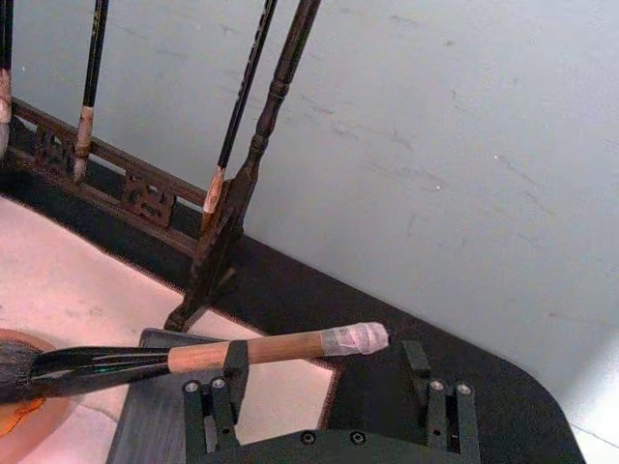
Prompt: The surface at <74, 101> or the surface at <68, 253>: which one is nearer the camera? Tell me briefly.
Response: The surface at <68, 253> is in front.

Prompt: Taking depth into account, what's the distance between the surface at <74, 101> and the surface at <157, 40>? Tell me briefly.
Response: Best guess: 15.3 cm.

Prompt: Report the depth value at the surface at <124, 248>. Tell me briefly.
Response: Depth: 36.8 cm.

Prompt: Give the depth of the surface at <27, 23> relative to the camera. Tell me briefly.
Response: Roughly 47.6 cm from the viewpoint.

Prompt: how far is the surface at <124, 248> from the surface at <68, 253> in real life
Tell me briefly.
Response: About 4.7 cm apart.

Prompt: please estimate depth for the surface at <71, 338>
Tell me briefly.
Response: Depth: 26.9 cm.

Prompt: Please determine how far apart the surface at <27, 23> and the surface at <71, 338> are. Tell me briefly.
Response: Looks like 43.7 cm.

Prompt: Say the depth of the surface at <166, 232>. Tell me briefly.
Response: 31.9 cm from the camera.

